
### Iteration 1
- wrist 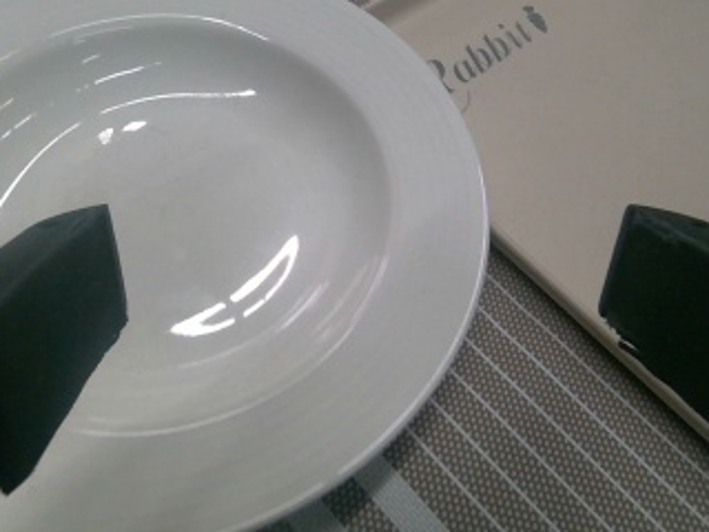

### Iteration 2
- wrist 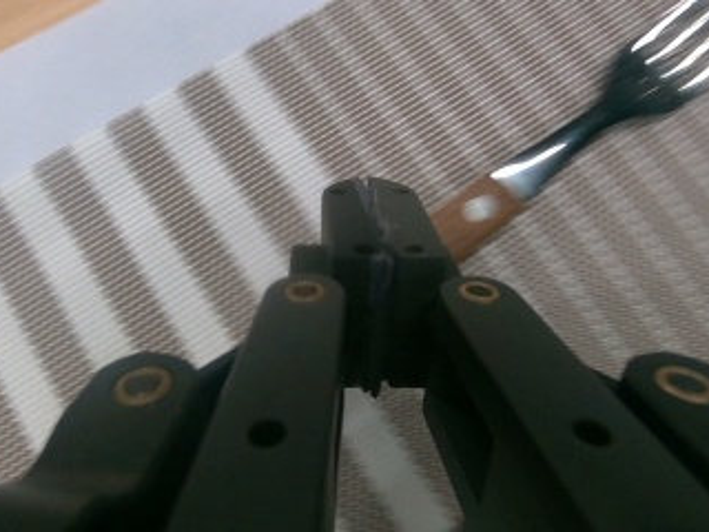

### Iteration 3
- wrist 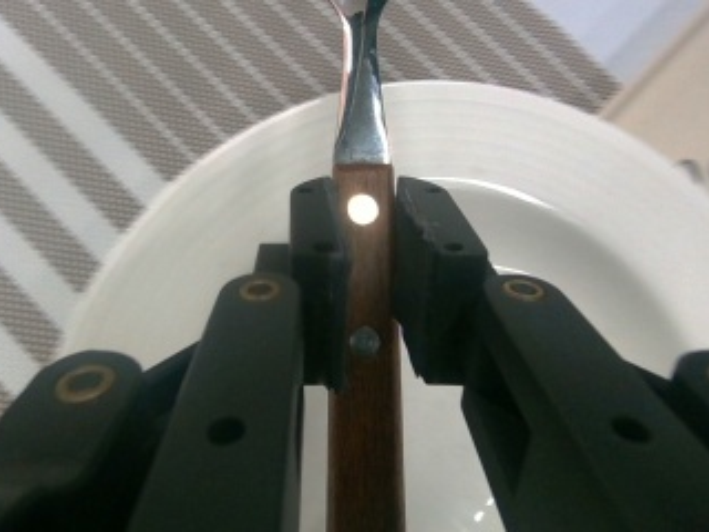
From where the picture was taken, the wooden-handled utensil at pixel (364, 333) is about 10 cm away.
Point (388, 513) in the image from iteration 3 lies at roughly 9 cm from the camera.
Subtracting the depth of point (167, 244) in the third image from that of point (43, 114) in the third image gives 4 cm.
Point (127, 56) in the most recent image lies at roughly 17 cm from the camera.
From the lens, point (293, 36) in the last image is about 18 cm away.
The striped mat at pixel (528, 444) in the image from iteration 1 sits 16 cm from the camera.
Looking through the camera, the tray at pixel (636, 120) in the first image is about 22 cm away.
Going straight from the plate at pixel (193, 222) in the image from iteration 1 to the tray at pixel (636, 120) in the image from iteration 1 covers 20 cm.
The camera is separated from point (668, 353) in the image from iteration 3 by 15 cm.
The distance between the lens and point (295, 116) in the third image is 13 cm.
